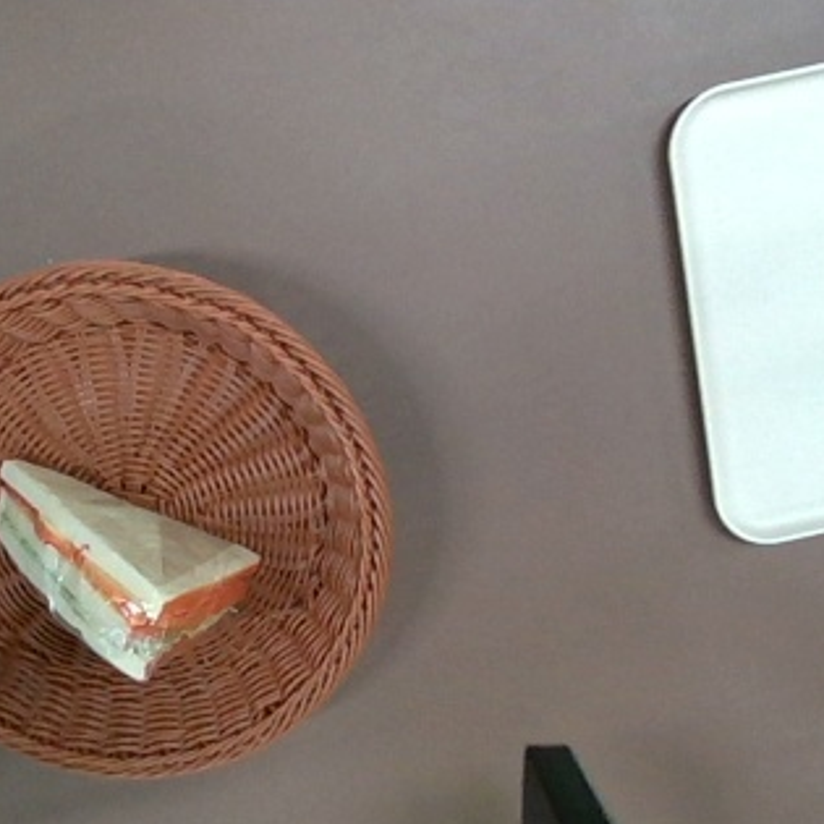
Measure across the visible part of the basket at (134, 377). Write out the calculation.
True span ≈ 29.1 cm
Opposite edges: (120, 262), (120, 775)
Apparent span = 775 - 262 = 513 px
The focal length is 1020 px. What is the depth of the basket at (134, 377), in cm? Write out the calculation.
Distance from the camera = focal length × true span / apparent span = 1020 × 29.1 / 513 = 57.9 cm
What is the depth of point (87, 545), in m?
0.510
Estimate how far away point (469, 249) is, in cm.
56.8
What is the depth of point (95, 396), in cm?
56.6
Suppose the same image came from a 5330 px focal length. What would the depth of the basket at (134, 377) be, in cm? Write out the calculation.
Distance from the camera = focal length × true span / apparent span = 5330 × 29.1 / 513 = 302.3 cm
